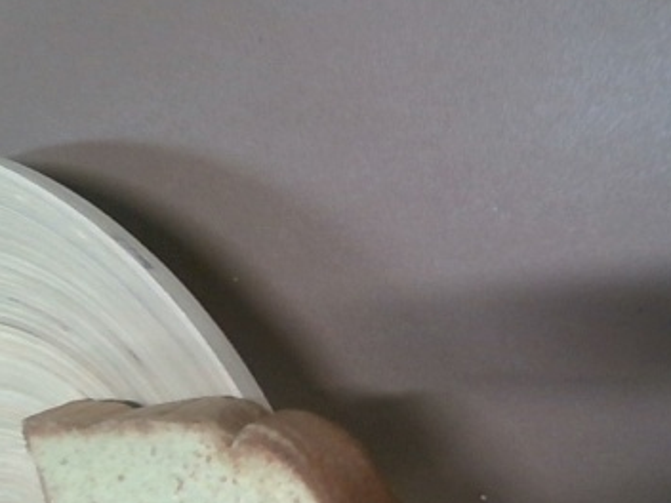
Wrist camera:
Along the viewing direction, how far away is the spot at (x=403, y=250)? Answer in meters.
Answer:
approximately 0.214 m
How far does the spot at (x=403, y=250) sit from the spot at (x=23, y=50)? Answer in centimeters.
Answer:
approximately 15.4 cm
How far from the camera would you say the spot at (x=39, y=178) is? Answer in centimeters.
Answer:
approximately 22.2 cm
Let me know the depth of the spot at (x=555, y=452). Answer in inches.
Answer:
approximately 7.7 in
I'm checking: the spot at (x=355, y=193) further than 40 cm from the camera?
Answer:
no
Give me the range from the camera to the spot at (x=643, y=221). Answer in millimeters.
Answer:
approximately 183 mm
